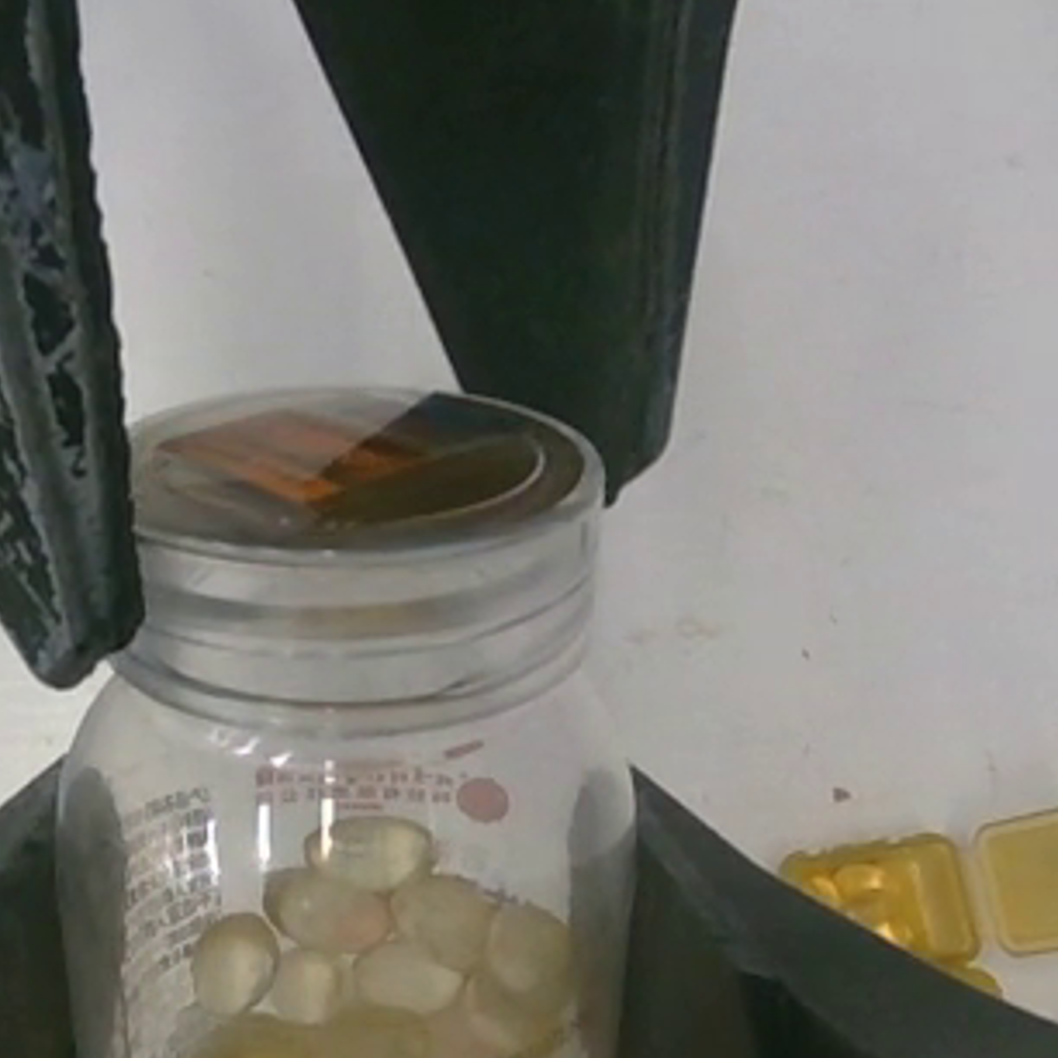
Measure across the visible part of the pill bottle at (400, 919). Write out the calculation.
Physical size ≈ 4.7 cm
Edge pixels: (63, 919), (627, 919)
Size in pixels = 627 - 63 = 564 px
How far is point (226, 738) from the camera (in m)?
0.096
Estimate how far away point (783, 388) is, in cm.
35.3
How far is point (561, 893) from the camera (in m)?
0.105
